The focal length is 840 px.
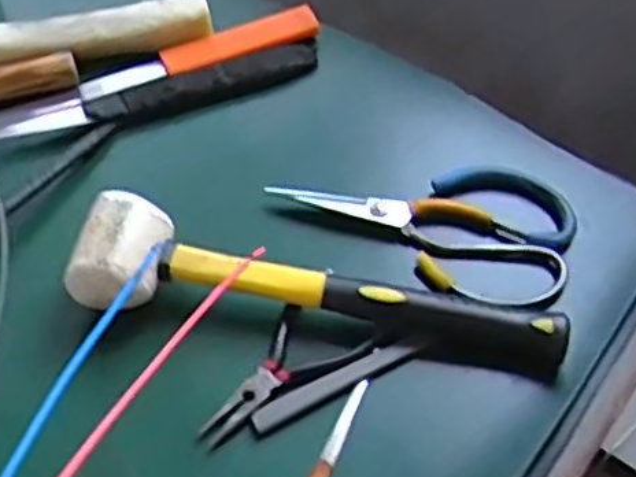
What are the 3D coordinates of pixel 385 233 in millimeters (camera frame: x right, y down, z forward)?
(43, -3, 543)

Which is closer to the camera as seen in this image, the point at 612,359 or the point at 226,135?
the point at 612,359

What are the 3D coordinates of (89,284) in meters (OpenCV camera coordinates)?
(-0.129, 0.026, 0.474)

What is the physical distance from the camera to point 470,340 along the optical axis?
0.484m

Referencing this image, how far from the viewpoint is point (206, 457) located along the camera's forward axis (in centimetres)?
44.4

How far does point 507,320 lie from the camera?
48.1cm

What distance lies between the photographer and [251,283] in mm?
479

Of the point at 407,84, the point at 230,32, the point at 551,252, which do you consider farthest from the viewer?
the point at 230,32

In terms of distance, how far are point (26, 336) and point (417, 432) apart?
0.797ft

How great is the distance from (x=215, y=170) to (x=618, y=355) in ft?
0.979

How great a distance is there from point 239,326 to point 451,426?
133 millimetres

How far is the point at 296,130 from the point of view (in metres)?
0.604

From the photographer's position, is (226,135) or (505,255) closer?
(505,255)

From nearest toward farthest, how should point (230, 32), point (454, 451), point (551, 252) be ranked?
point (454, 451) < point (551, 252) < point (230, 32)

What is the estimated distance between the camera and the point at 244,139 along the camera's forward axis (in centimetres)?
60.7

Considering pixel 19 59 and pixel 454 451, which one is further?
pixel 19 59

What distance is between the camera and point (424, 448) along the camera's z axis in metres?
0.464

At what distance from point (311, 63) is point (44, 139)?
0.651 feet

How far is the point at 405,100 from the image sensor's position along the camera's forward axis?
1.948 feet

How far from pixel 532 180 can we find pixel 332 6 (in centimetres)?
62.0

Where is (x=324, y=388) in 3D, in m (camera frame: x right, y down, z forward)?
(0.004, 0.086, 0.477)

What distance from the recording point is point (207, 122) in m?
0.603

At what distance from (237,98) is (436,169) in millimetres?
150
